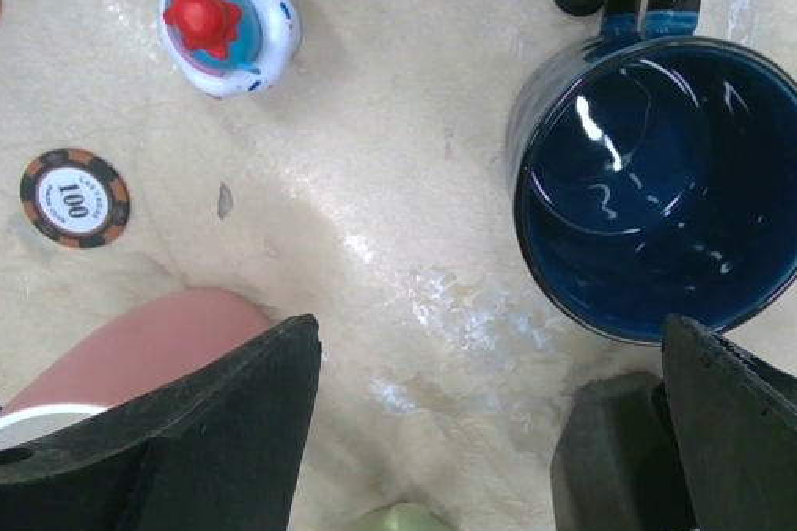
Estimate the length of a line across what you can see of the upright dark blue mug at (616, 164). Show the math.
Physical size ≈ 8.0 cm
Edges: (516, 230), (772, 64)
Size in the image = √((772 - 516)² + (230 - 64)²) = 305 px
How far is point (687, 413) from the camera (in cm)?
13.4
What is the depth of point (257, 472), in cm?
11.1
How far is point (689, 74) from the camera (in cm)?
24.5
